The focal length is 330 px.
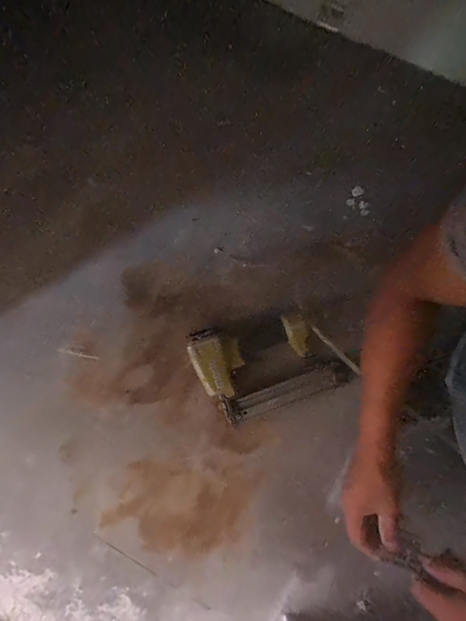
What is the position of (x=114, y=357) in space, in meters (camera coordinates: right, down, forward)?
(-0.205, 0.081, 0.562)

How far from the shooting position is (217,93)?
0.418 meters

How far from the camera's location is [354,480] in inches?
17.24

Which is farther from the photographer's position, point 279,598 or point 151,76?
point 279,598

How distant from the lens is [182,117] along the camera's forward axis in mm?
465

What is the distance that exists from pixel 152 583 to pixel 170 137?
0.675 m

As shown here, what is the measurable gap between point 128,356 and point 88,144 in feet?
1.121

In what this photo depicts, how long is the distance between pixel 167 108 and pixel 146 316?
32.8 cm

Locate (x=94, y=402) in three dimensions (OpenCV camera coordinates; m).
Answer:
(-0.232, 0.154, 0.545)

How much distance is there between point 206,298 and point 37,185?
32.7 centimetres

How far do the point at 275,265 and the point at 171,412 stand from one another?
31.2 cm

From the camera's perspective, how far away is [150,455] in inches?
21.13

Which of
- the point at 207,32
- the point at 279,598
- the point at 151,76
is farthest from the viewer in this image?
the point at 279,598

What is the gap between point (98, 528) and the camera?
0.508 metres

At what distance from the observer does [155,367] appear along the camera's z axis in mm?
563

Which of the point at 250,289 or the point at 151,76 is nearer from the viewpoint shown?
the point at 151,76

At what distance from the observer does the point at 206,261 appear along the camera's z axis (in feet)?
1.983

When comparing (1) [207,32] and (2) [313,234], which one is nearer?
(1) [207,32]

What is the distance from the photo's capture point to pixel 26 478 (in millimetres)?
516

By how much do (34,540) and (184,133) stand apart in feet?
2.162

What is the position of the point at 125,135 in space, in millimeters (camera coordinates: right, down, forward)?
(-162, -263, 490)

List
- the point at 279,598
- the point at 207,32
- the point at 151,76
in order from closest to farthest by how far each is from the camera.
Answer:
1. the point at 207,32
2. the point at 151,76
3. the point at 279,598

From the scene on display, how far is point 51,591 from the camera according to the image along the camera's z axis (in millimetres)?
486
